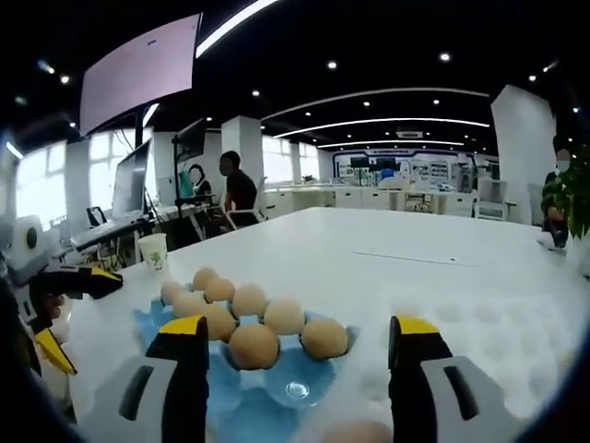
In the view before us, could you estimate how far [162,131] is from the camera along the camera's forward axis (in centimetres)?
345.9

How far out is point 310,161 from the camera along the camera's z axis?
5.582 meters

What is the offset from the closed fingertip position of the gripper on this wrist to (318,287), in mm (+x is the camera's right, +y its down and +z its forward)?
(21, 38, 172)

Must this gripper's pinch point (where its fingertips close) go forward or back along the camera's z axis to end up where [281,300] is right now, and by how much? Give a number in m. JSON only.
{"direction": "forward", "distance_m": 0.052}

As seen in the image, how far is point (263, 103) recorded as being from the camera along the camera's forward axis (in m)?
3.663

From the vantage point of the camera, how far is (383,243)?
471mm

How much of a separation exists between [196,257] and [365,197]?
96.40 inches

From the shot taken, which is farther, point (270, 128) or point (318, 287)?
point (270, 128)

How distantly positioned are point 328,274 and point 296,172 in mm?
5598

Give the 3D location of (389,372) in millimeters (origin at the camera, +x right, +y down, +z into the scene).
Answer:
(68, 107, 104)

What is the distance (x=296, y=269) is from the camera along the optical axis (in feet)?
1.220

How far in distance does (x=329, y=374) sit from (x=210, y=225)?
2089mm

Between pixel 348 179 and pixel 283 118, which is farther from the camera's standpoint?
pixel 348 179

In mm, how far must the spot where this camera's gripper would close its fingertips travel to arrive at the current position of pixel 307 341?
39

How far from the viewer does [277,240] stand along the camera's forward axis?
0.561 m

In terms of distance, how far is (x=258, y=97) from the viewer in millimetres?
3341

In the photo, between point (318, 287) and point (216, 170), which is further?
point (216, 170)

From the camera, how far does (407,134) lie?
4.776 meters

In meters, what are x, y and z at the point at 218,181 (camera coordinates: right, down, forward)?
(-2.122, -1.276, 4.814)

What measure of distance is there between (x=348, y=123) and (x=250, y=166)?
285.9cm

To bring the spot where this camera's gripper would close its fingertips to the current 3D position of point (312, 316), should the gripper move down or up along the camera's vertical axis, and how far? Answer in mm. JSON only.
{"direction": "down", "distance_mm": 31}

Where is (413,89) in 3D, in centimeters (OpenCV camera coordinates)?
(221.6, -267.2, 253.1)

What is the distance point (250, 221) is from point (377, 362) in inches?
78.24

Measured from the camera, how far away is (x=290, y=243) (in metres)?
0.525

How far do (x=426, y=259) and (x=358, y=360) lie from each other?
320mm

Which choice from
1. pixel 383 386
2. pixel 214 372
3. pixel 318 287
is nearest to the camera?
pixel 383 386

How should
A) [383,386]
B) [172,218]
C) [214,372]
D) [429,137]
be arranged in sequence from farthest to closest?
[429,137], [172,218], [214,372], [383,386]
